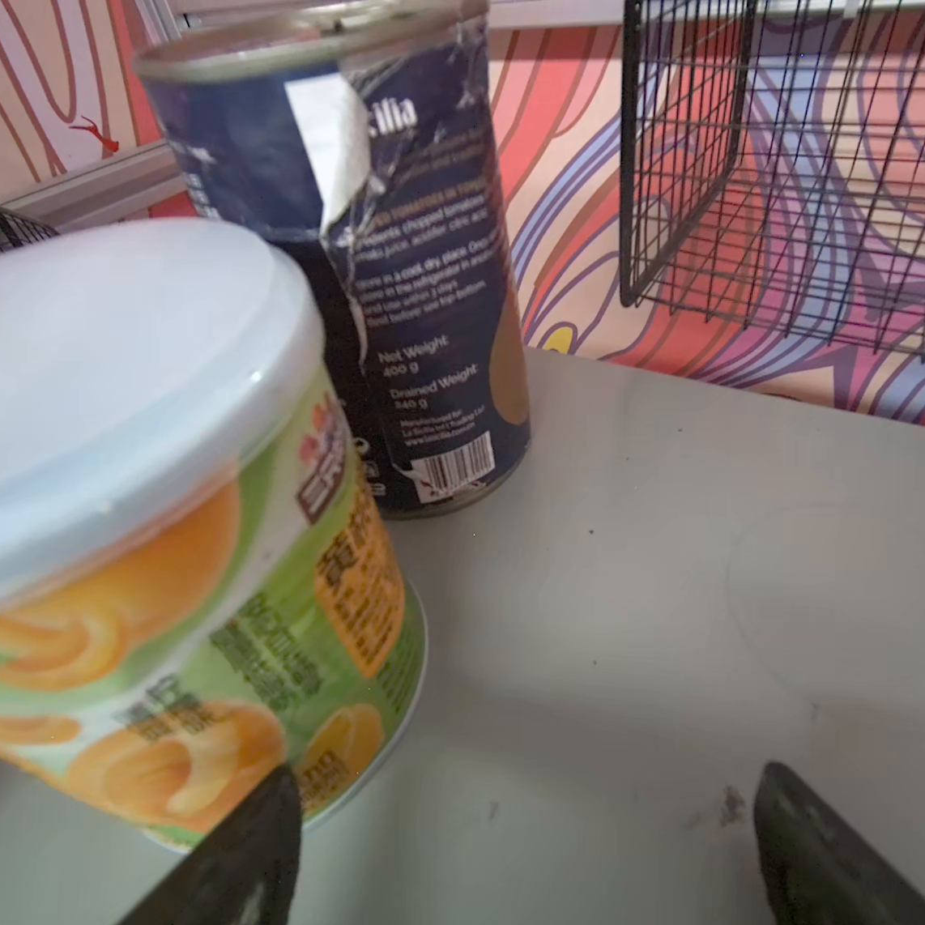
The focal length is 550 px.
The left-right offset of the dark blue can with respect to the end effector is 33 millimetres left.
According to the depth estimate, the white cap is 65 millimetres from the camera.
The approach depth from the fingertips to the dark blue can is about 52 millimetres.
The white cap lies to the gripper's left.
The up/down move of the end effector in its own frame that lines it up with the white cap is 65 millimetres up.
